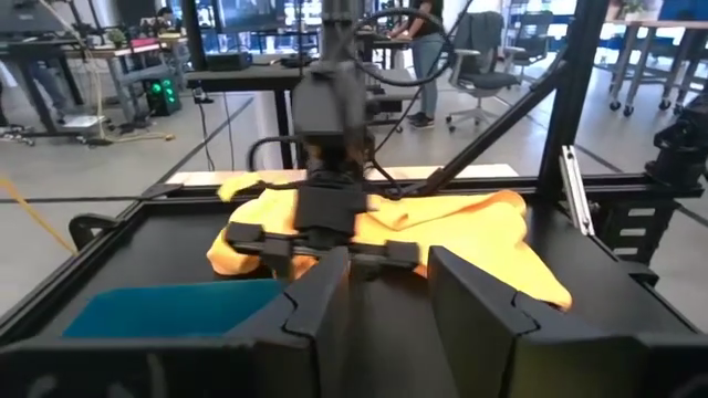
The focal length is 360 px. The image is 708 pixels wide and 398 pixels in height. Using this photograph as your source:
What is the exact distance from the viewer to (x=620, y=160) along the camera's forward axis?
3.011m

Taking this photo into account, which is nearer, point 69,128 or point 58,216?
point 58,216

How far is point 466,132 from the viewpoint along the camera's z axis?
146.34 inches

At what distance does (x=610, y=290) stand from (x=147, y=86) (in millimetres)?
5503

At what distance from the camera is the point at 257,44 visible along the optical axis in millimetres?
1376

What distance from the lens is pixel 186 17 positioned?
3.883 feet

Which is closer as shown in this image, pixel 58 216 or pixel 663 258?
pixel 663 258

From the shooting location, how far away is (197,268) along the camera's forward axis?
501 mm

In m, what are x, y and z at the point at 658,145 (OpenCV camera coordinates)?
(0.557, -0.106, 0.652)

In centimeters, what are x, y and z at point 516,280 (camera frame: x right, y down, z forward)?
(19.5, 9.5, 43.5)

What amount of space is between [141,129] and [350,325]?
4.823 meters

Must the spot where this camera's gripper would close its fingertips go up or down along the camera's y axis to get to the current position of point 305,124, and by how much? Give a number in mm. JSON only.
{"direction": "up", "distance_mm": 83}

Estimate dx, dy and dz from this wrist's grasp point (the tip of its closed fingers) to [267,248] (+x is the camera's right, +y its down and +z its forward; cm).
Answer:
(-9.2, 2.2, 21.7)

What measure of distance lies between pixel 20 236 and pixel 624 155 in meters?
4.646

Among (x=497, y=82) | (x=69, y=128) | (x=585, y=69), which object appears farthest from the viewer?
(x=69, y=128)

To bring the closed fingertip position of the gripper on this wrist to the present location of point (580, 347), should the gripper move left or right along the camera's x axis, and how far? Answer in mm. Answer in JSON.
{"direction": "right", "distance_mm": 18}

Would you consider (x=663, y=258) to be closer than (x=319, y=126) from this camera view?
No

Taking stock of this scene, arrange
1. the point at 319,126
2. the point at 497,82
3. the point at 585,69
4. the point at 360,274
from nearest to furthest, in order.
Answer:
the point at 319,126
the point at 360,274
the point at 585,69
the point at 497,82

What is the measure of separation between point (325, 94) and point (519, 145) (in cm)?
330.3

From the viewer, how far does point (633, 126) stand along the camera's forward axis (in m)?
3.777

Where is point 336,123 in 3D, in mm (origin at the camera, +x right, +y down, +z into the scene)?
(-16, -65, 292)

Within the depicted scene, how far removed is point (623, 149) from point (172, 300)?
389.9cm

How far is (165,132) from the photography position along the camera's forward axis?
4214mm

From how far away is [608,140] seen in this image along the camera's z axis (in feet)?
11.217

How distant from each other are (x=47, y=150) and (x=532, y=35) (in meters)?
5.355

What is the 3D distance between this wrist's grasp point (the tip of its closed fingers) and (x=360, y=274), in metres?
0.237

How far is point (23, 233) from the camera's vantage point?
91.43 inches
